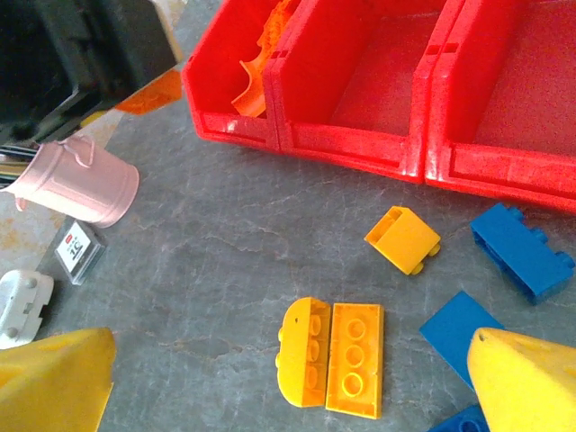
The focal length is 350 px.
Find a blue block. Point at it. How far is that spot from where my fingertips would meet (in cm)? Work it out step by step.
Where the fingertips would meet: pixel (293, 345), depth ≈ 9.3 cm
Blue block: pixel (451, 328), depth ≈ 17.8 cm
Ahead = object depth − fingertip depth = 17.8 − 9.3 = 8.5 cm
Right of the fingertips ≈ 8.1 cm
Down from the fingertips ≈ 2.4 cm
Total distance = √(ahead² + right² + down²) = √(8.5² + 8.1² + 2.4²) = 12.0 cm
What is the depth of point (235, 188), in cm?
35.0
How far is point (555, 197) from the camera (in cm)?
17.6
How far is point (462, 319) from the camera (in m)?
0.18
